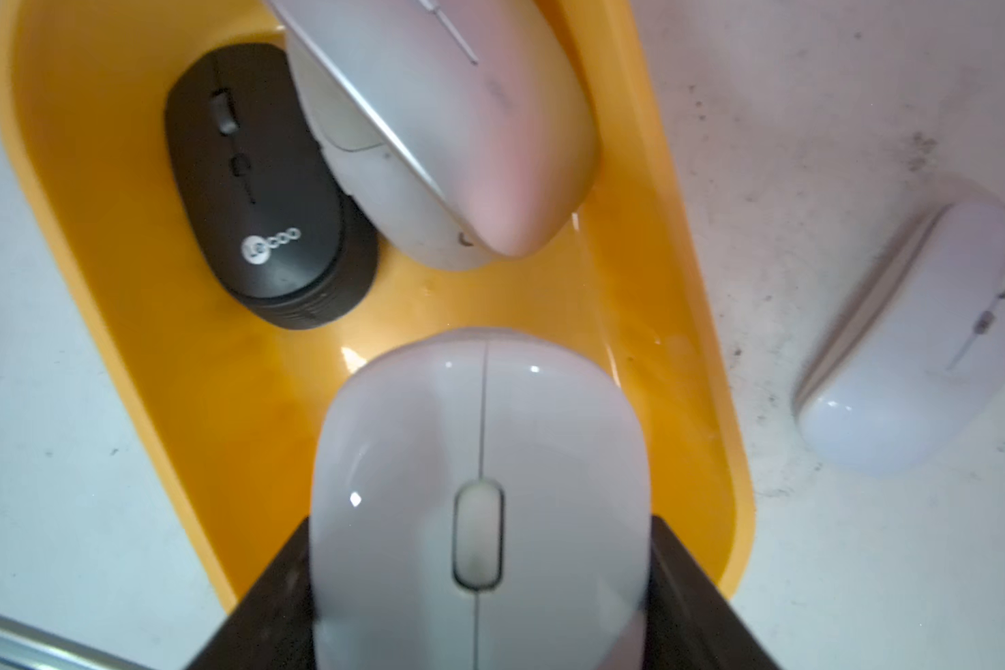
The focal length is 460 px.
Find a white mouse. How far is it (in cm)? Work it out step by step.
Location: (478, 529)
Endpoints: (311, 511), (650, 511)
Apparent span = 650 − 311 = 339 px
Physical span ≈ 5.1 cm
Depth = focal length × physical span / apparent span = 460 × 5.1 / 339 = 6.9 cm
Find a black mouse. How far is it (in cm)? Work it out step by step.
Location: (287, 236)
Endpoints: (192, 226), (323, 159)
Apparent span = √((323 − 192)² + (226 − 159)²) = 147 px
Physical span ≈ 5.5 cm
Depth = focal length × physical span / apparent span = 460 × 5.5 / 147 = 17.2 cm
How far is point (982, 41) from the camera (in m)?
0.18
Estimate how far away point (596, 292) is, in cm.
19.3
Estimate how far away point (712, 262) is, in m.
0.20
